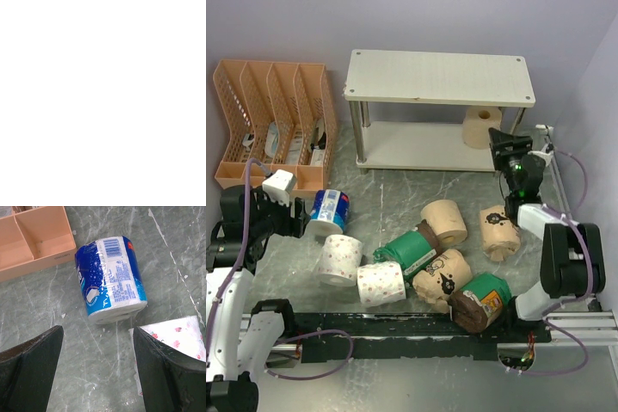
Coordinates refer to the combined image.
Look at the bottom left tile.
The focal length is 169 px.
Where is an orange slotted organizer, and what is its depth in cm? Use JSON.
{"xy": [15, 240], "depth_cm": 33.0}
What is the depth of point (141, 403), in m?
0.314
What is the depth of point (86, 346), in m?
0.329
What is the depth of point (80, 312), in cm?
34.0
